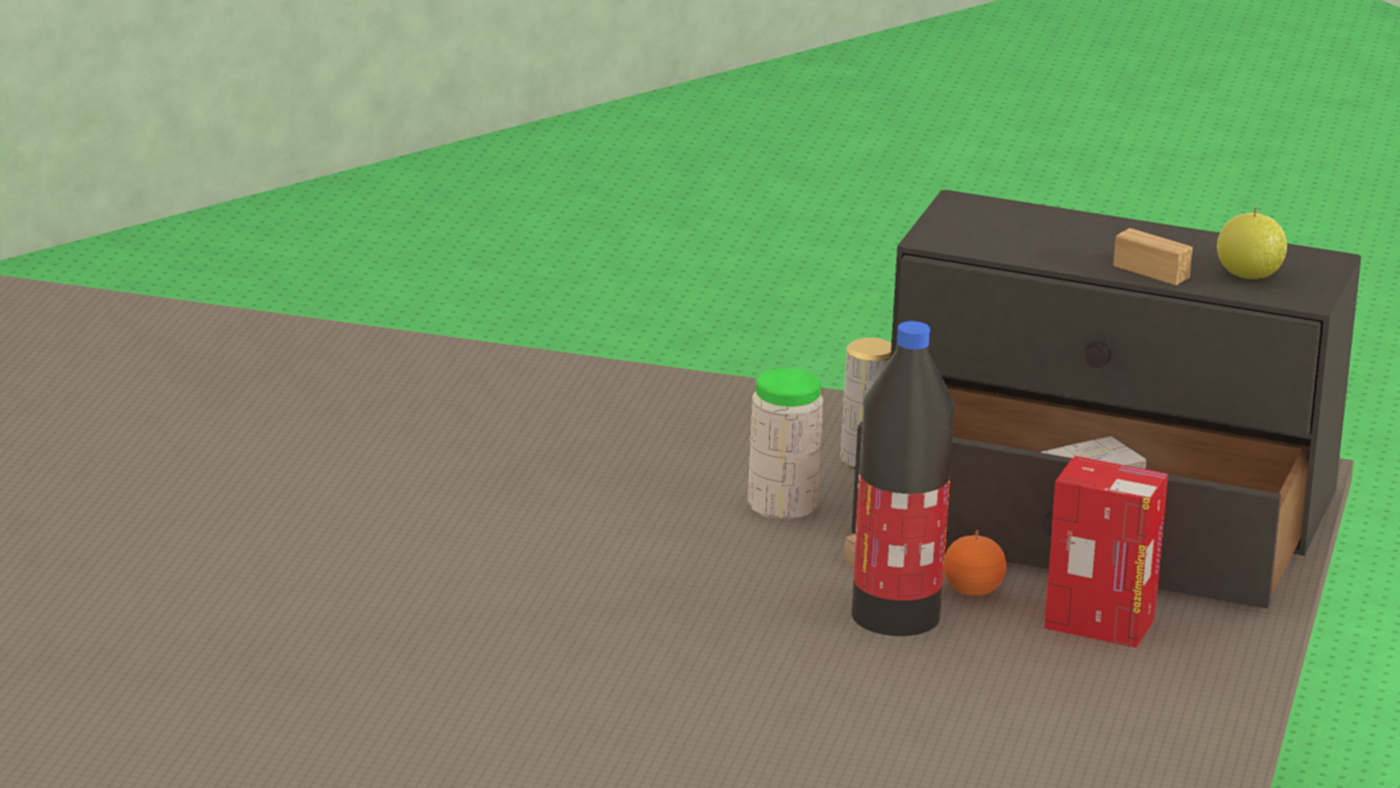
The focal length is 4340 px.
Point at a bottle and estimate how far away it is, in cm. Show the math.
Position in the image: (903, 492)
Edge pixels: (893, 635), (914, 322)
Size in the image = sqrt((914 - 893)**2 + (635 - 322)**2) = 314 px
True size ~ 31.9 cm
Distance from the camera = focal length * true size / size in the image = 4340 * 31.9 / 314 = 440.9 cm
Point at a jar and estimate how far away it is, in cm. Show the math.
Position in the image: (785, 444)
Edge pixels: (782, 520), (789, 368)
Size in the image = sqrt((789 - 782)**2 + (520 - 368)**2) = 152 px
True size ~ 15.7 cm
Distance from the camera = focal length * true size / size in the image = 4340 * 15.7 / 152 = 448.3 cm
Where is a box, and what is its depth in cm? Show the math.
Position in the image: (1105, 551)
Edge pixels: (1097, 639), (1112, 463)
Size in the image = sqrt((1112 - 1097)**2 + (639 - 463)**2) = 177 px
True size ~ 17.5 cm
Distance from the camera = focal length * true size / size in the image = 4340 * 17.5 / 177 = 429.1 cm
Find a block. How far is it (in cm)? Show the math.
Position in the image: (1152, 256)
Edge pixels: (1115, 245), (1189, 267)
Size in the image = sqrt((1189 - 1115)**2 + (267 - 245)**2) = 77 px
True size ~ 8.0 cm
Distance from the camera = focal length * true size / size in the image = 4340 * 8.0 / 77 = 450.9 cm
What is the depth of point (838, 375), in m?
6.28
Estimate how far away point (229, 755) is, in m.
3.99
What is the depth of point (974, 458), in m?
4.37
